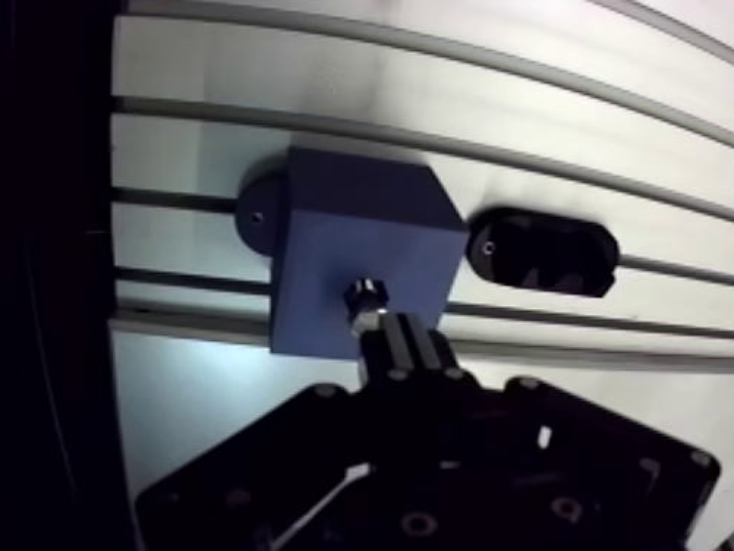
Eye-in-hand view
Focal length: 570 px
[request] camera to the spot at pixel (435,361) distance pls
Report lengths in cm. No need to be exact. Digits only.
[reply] 15
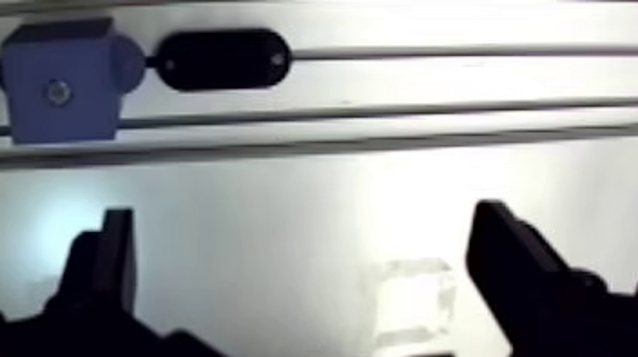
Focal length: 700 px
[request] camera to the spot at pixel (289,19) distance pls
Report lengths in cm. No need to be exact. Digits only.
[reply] 53
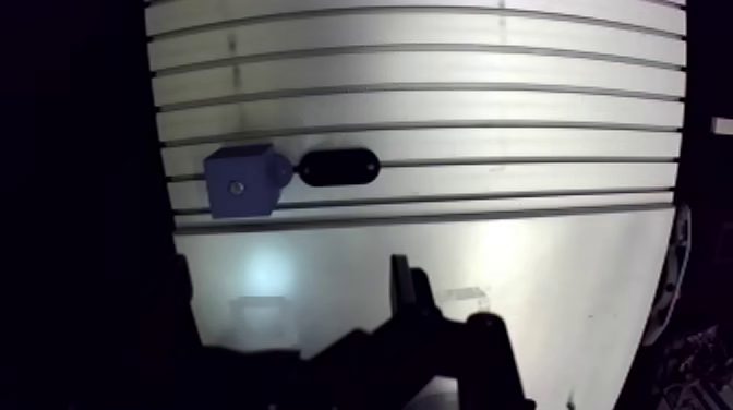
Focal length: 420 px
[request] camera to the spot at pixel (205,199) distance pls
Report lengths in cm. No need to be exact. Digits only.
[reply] 55
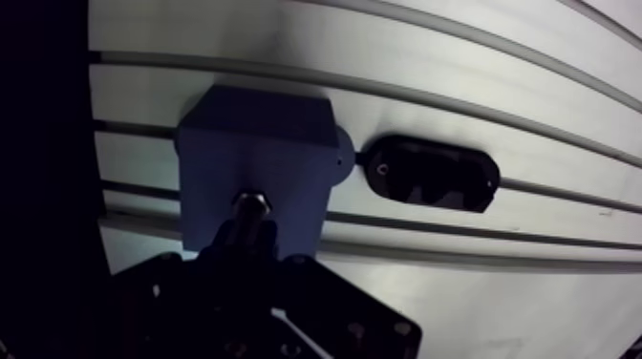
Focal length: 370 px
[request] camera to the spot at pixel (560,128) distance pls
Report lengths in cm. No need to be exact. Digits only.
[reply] 23
